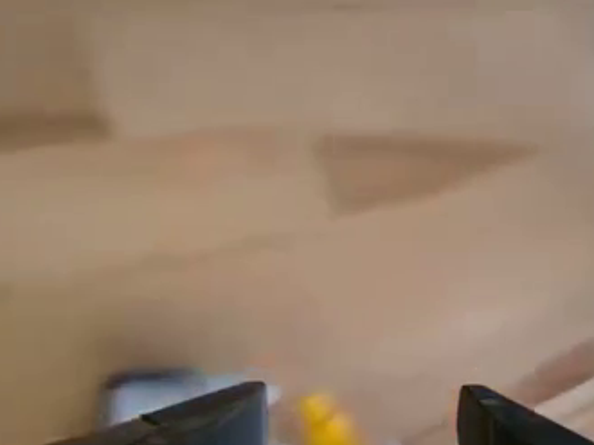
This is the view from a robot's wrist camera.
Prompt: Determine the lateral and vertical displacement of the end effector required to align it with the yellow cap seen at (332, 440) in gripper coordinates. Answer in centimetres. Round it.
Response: Left: 1 centimetre / down: 5 centimetres.

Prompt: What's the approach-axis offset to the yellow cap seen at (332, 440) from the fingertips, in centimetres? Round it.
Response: 6 centimetres.

